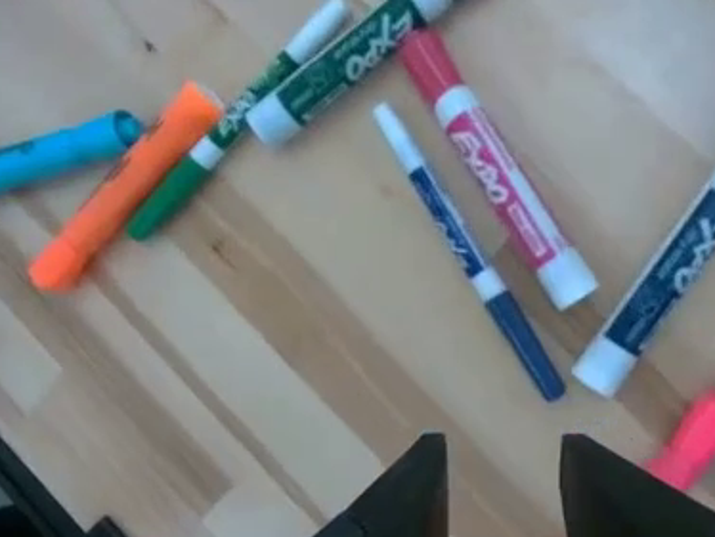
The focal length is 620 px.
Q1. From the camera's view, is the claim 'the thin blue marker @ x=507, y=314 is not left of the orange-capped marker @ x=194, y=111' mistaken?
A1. no

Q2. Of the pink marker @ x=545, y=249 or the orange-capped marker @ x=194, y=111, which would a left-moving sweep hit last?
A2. the orange-capped marker

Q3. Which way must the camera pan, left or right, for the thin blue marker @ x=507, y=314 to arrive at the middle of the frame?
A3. right

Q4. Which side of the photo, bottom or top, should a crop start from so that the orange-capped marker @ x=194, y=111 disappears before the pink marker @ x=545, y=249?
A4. top

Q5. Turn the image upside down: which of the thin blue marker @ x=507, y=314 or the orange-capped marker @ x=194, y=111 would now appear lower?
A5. the orange-capped marker

